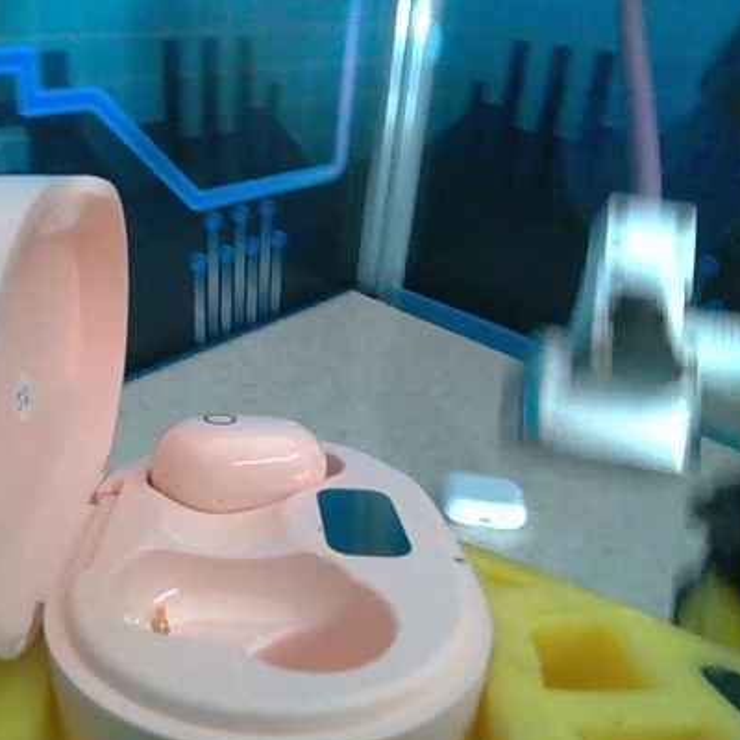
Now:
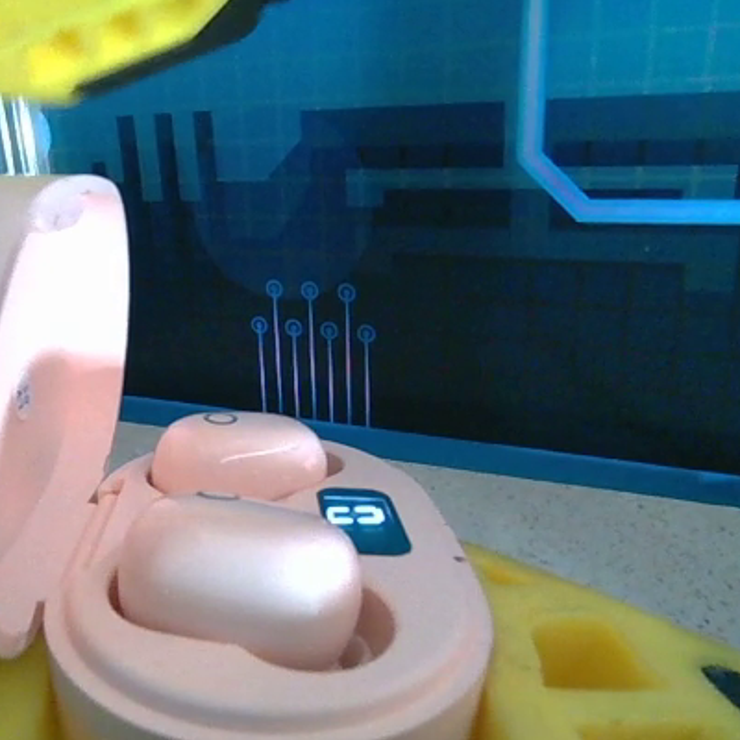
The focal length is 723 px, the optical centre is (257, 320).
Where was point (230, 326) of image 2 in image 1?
[564, 266]
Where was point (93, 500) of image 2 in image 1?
on the gripper
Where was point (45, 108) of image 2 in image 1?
[442, 19]
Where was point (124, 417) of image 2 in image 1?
[435, 321]
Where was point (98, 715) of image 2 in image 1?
on the gripper
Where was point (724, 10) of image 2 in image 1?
out of view
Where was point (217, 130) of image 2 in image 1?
[617, 74]
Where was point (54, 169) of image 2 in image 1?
[433, 79]
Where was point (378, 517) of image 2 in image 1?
on the gripper
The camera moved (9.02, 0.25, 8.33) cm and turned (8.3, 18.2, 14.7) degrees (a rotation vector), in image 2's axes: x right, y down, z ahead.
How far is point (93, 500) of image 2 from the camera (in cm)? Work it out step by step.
In image 1: it moves with the camera, so can't triangulate
Depth ~ 7.8 cm
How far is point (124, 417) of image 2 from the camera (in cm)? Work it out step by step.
In image 1: (435, 321)
Lens distortion: small
Without the rotation = (435, 321) rotated by (-8.3, -18.2, -14.7) degrees = (212, 409)
Disparity in x = 212 - 124 = 88 px
Pixels from centre = 212 - 257 = -45 px
Depth = (focal length * move right - pixels from centre * move ahead) / disparity = (723 * 9.02 - (-45) * 8.33) / 88 = (6521.46 - (-374.85)) / 88 = 6896.31 / 88 = 78.4 cm
